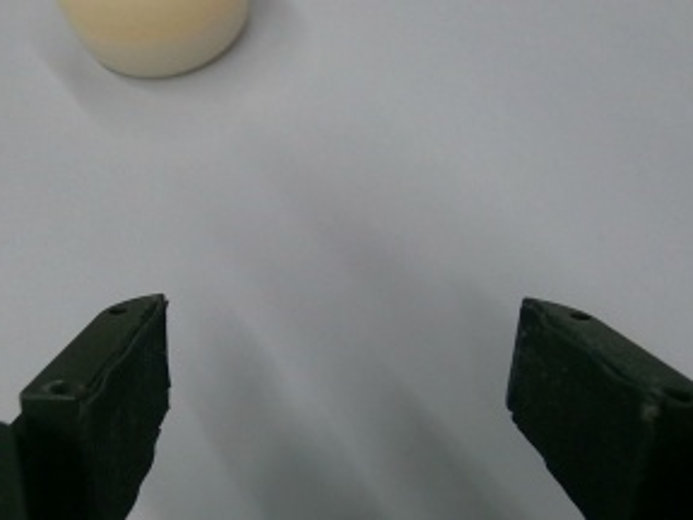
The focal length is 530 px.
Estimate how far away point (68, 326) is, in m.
0.142
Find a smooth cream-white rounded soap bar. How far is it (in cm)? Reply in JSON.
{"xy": [152, 39], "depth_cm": 16.5}
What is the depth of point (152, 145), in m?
0.169
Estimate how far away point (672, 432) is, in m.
0.063
